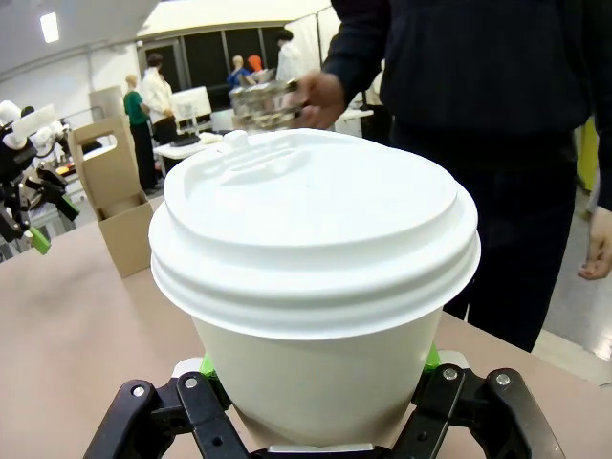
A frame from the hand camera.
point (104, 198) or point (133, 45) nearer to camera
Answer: From the camera's viewpoint, the closer of point (104, 198) and point (133, 45) is point (104, 198).
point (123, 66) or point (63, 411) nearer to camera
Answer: From the camera's viewpoint, the closer of point (123, 66) and point (63, 411) is point (63, 411).
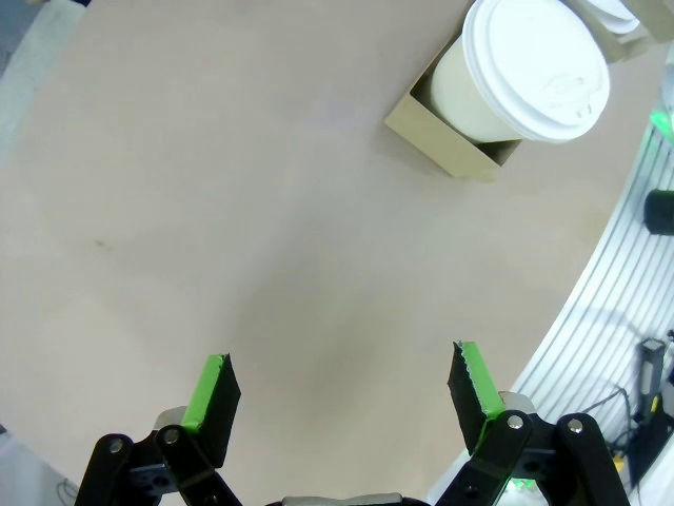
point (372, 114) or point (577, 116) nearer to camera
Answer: From the camera's viewpoint, the closer of point (372, 114) and point (577, 116) is point (577, 116).
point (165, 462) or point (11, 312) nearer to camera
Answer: From the camera's viewpoint, the closer of point (165, 462) and point (11, 312) is point (165, 462).
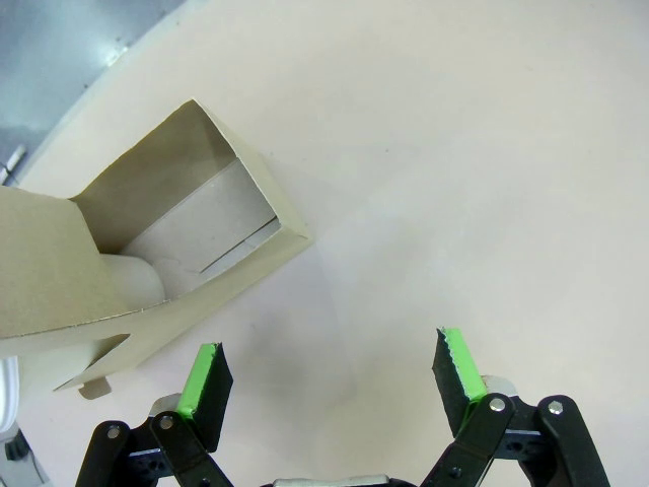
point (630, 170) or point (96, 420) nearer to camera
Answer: From the camera's viewpoint, the closer of point (630, 170) and point (96, 420) is point (630, 170).
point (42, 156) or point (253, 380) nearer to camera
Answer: From the camera's viewpoint, the closer of point (42, 156) and point (253, 380) is point (253, 380).
